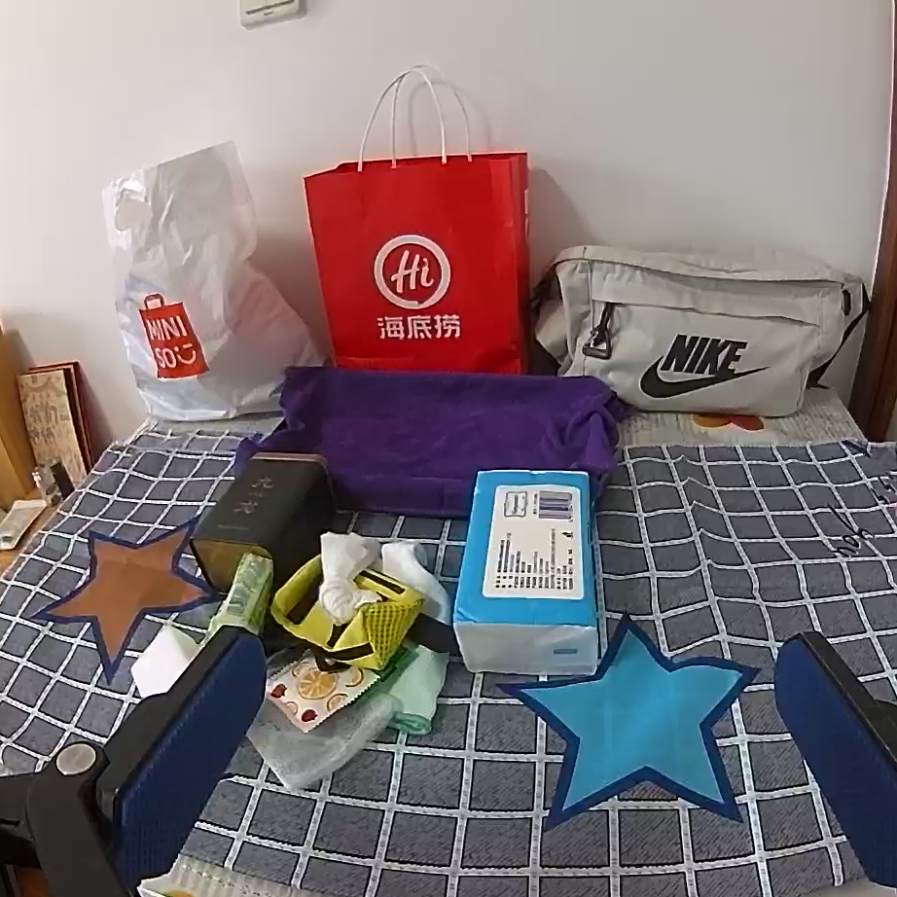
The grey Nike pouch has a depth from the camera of 62.0 cm.
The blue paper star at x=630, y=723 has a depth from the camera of 34.6 cm.
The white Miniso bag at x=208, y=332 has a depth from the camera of 58.0 cm.
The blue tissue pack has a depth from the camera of 36.1 cm.
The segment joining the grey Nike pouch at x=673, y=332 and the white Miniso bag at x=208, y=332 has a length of 50.5 cm.
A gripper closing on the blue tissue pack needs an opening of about 9.0 cm.
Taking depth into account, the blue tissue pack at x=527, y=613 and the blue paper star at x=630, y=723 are 9.6 cm apart.
